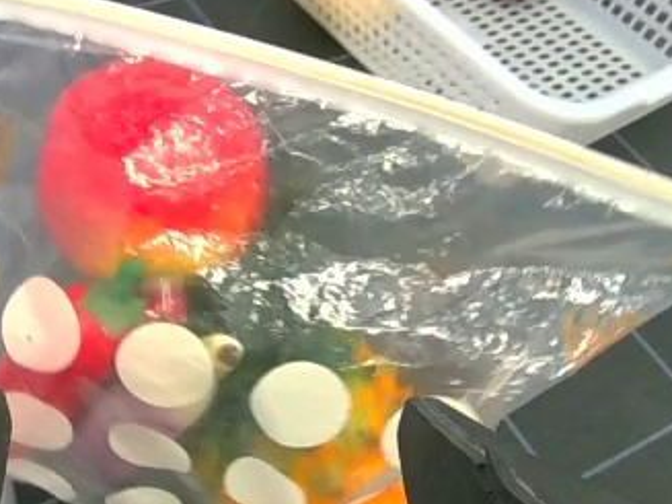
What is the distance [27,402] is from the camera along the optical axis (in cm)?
26.4

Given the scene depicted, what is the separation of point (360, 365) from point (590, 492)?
0.487ft

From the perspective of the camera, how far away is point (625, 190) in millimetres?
219

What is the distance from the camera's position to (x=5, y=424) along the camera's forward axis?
5.49 inches

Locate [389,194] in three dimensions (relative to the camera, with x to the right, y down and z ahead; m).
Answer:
(0.013, -0.015, 0.220)

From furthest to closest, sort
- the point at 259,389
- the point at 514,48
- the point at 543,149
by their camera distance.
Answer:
the point at 514,48 → the point at 259,389 → the point at 543,149

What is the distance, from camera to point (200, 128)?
0.213 m

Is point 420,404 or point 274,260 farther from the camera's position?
point 274,260

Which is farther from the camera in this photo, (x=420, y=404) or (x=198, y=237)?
(x=198, y=237)

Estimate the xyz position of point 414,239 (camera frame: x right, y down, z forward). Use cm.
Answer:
(2.1, -0.3, 22.7)

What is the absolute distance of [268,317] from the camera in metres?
0.239

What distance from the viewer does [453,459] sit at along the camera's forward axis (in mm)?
118

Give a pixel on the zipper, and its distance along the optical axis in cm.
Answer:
[323,85], 20.5 cm

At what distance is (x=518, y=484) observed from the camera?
99 mm

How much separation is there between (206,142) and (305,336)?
65 mm

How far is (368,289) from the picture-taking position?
235mm

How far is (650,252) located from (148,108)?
0.140 m

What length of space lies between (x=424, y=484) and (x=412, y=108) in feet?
0.343
